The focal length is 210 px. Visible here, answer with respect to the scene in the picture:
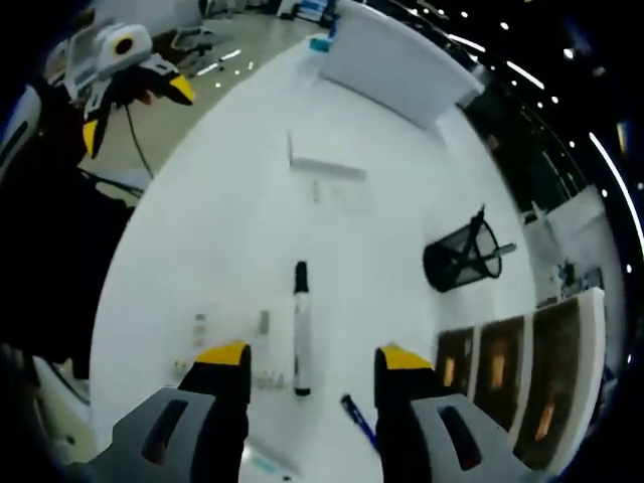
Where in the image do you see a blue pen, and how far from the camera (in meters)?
[357, 418], 0.169 meters

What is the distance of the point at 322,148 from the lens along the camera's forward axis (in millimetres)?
284

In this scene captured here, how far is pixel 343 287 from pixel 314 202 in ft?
0.345

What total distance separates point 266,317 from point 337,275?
0.090 metres

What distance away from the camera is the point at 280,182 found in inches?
9.74

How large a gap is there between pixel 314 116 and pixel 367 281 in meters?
0.295

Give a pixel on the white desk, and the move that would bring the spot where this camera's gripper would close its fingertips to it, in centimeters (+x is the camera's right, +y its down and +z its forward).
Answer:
(231,221), offset (-9.8, -8.3, 8.1)

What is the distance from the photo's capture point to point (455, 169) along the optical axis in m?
0.472

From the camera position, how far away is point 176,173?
8.03 inches

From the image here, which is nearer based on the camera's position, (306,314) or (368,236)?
(306,314)

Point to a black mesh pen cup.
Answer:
(463, 254)

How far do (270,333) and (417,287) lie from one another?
19.9 cm

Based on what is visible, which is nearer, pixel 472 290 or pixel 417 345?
pixel 417 345

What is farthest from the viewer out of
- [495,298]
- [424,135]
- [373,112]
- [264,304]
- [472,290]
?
[424,135]

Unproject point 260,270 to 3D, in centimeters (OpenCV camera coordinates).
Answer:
(-5.4, 2.1, 20.1)

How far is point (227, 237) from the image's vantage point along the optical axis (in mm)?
201

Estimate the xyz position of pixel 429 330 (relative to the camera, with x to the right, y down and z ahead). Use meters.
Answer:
(0.153, 0.110, 0.244)

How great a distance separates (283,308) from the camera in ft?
0.604

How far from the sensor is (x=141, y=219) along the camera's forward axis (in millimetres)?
172

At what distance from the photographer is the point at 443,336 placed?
225mm
